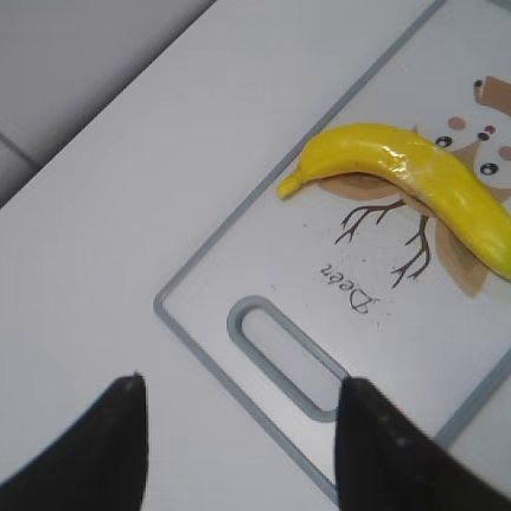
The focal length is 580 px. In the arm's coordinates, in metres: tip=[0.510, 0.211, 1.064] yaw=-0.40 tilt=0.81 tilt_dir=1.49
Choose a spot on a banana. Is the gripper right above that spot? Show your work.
Banana: at (396, 154)
Where the gripper would land: (377, 489)
Error right in the image ≈ 0.038 m
Error up in the image ≈ 0.218 m
Image right, in the arm's axes = (cos(yaw), sin(yaw)) = (cos(-0.40), sin(-0.40)) = (0.921, -0.389)
Image up, in the arm's axes = (-sin(yaw), cos(yaw)) = (0.389, 0.921)
Move = error right × image right + error up × image up = 0.038 × (0.921, -0.389) + 0.218 × (0.389, 0.921) = (0.120, 0.186) m
New position = tip + move = (0.510, 0.211) + (0.120, 0.186) = (0.630, 0.397) m
Distance to move = √(0.120² + 0.186²) = 0.221 m
Lined up (within 0.02 m)? 0.221 ≥ 0.02, so no
